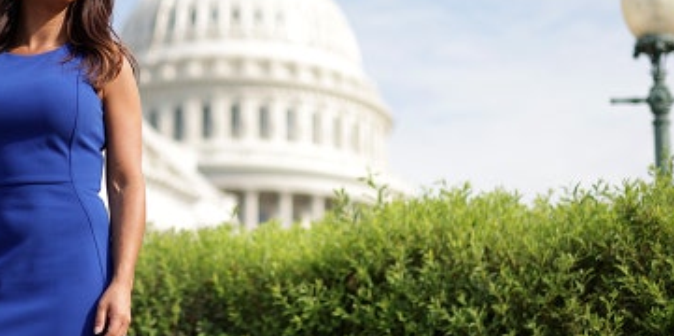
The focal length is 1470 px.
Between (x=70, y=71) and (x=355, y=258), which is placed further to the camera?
(x=355, y=258)

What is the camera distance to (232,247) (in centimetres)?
1406

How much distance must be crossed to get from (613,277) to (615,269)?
121mm

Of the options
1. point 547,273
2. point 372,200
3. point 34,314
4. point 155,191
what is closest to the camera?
point 34,314

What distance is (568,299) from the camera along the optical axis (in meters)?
11.6

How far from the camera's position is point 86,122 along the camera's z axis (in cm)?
495

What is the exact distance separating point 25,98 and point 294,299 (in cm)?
818

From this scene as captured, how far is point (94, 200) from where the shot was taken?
16.1 ft

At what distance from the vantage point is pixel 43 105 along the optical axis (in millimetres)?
4872

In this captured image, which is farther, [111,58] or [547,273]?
[547,273]

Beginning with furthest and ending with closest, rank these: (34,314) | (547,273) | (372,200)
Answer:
(372,200) > (547,273) > (34,314)

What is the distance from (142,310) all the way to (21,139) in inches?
359

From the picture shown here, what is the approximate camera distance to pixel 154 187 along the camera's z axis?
6760 cm

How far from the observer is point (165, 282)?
45.9 ft

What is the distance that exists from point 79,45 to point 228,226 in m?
9.70

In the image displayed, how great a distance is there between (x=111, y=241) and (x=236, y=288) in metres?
8.58

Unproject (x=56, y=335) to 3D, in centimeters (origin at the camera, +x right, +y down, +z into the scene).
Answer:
(-91, 54, 471)

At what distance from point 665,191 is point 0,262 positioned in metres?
8.46

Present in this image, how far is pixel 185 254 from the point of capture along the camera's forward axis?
561 inches

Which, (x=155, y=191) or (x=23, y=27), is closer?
(x=23, y=27)

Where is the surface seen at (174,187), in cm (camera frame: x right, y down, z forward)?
(-775, 94, 6978)

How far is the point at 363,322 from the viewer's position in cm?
1247

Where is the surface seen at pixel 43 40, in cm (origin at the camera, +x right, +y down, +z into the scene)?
(-105, -46, 521)
